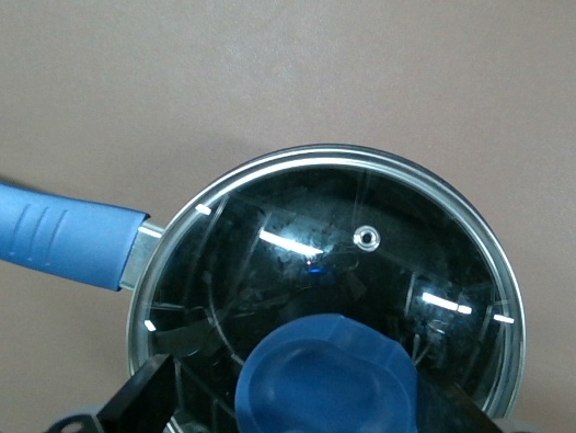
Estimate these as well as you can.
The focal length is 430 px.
Q: Turn the image upside down: which of the blue knob or the lid would now appear higher? Answer in JSON.
A: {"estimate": "the blue knob"}
Q: In top-left-origin pixel coordinates, is the y of the lid minus the y of the blue knob negative or positive? Answer in JSON.
A: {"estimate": "negative"}
